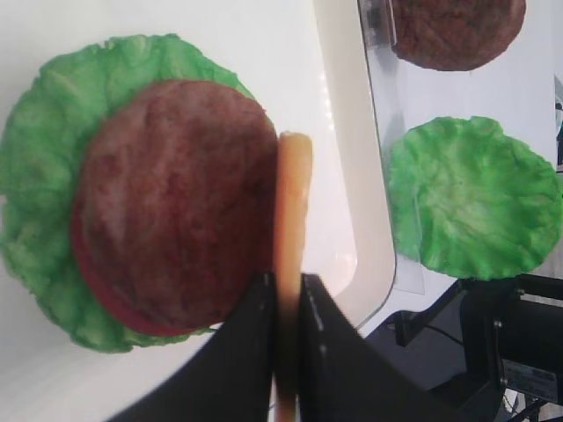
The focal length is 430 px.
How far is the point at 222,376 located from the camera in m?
0.070

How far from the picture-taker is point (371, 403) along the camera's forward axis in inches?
2.44

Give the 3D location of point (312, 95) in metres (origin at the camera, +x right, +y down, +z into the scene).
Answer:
(0.018, -0.056, 0.251)

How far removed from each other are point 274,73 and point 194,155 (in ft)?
0.334

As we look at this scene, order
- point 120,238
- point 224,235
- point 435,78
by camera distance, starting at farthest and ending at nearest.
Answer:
point 435,78 > point 224,235 > point 120,238

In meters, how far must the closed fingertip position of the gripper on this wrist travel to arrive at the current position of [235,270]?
0.042

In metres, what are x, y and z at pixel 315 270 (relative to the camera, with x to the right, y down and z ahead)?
(0.020, 0.048, 0.263)

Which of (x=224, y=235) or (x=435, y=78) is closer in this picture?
(x=224, y=235)

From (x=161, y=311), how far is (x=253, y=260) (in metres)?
0.038

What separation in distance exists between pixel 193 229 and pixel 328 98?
5.68 inches

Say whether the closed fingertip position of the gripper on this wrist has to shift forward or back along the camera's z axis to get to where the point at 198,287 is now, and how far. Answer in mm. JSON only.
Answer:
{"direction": "forward", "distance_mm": 29}

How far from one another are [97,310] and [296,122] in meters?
0.144

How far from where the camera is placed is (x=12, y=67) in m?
0.150

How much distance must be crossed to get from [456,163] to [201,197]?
196 mm

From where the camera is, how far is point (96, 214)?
0.128 metres

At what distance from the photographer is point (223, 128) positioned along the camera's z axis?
15.2 cm

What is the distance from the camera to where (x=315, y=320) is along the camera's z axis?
3.54 inches

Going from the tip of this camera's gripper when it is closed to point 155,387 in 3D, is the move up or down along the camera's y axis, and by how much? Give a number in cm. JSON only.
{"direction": "down", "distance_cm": 6.0}

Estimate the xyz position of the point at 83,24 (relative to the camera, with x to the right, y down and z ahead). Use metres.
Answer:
(-0.076, -0.063, 0.165)

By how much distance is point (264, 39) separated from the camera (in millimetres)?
224

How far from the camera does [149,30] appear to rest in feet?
0.600

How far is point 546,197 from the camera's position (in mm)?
256

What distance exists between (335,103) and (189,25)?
0.101 metres

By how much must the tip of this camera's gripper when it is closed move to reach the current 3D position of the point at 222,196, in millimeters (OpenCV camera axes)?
(-23, -26, 34)

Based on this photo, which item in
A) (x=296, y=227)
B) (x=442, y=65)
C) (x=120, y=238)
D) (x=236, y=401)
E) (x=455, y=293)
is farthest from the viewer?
(x=455, y=293)

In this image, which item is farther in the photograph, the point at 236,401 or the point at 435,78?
the point at 435,78

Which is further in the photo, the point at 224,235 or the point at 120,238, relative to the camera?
the point at 224,235
